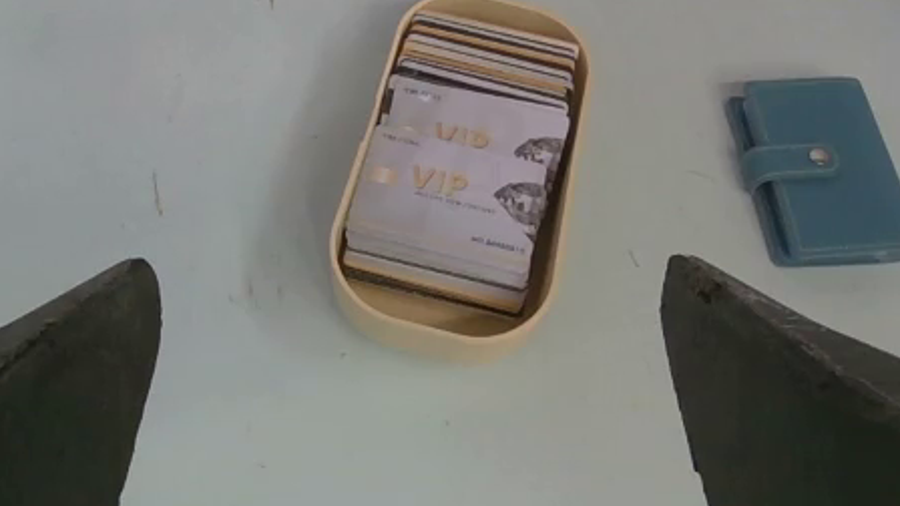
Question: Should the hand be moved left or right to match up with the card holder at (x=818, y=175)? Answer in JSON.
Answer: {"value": "right"}

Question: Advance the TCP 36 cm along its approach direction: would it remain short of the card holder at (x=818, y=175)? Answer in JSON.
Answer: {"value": false}

